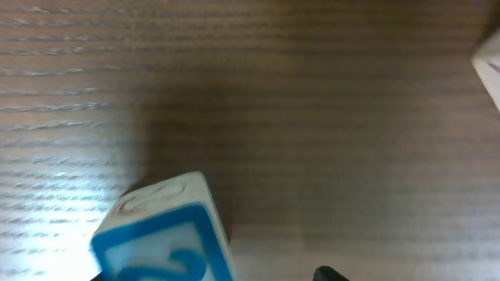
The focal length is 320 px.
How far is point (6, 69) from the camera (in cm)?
9.3
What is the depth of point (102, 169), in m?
0.102
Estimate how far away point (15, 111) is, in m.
0.096
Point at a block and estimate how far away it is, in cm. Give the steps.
Pixel: (160, 250)
Edge pixels: (103, 275), (224, 234)
Apparent size = sqrt((224 - 103)^2 + (275 - 234)^2) = 128 px
True size ≈ 3.0 cm
Depth = focal length * true size / apparent size = 320 * 3.0 / 128 = 7.5 cm
